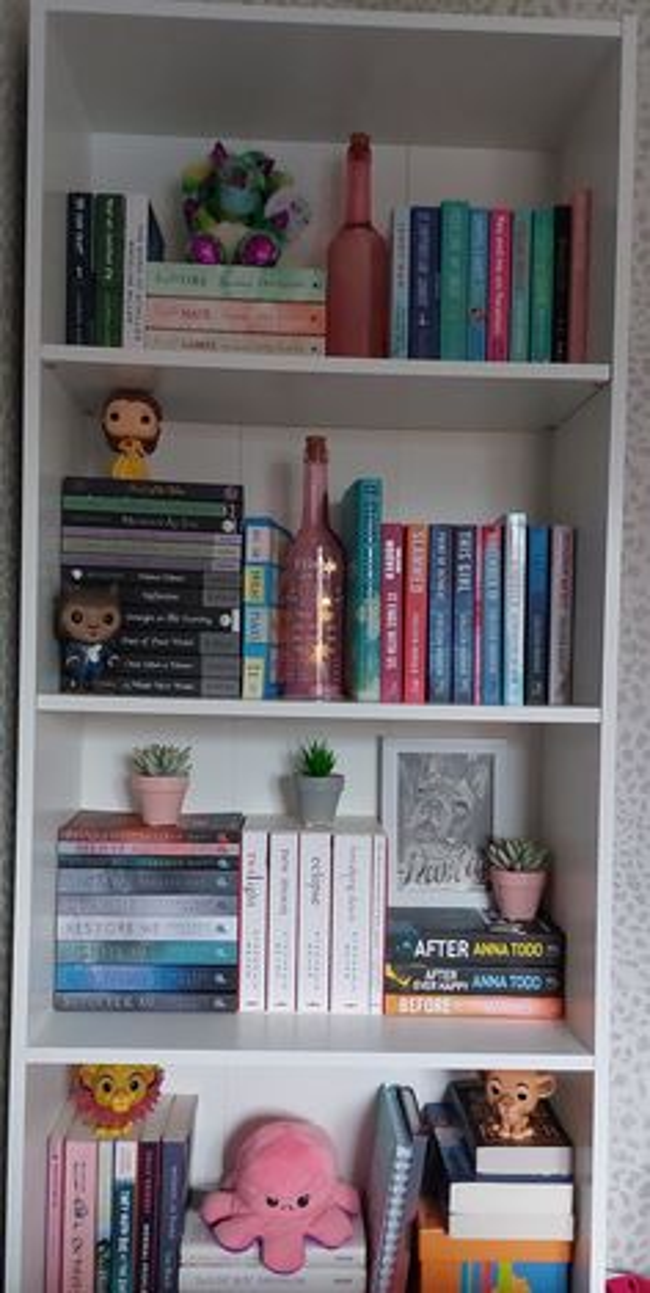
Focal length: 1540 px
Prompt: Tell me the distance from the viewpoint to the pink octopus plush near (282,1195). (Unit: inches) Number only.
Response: 67.6

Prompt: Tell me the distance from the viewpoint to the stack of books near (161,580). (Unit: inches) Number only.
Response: 65.8

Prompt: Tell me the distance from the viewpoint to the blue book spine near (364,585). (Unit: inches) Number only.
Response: 66.1

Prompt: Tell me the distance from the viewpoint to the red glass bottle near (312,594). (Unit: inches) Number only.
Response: 67.3

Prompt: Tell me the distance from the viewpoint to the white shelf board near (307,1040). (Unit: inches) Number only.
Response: 64.4

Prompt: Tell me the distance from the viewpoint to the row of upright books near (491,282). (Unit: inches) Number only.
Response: 66.6

